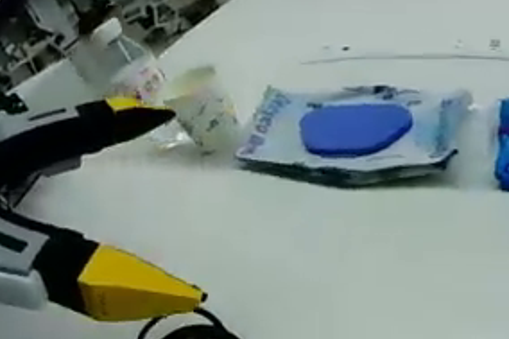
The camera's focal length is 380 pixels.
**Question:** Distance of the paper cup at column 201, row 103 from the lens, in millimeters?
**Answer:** Maybe 359 mm.

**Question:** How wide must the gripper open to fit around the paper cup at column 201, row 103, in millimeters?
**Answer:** 58 mm wide.

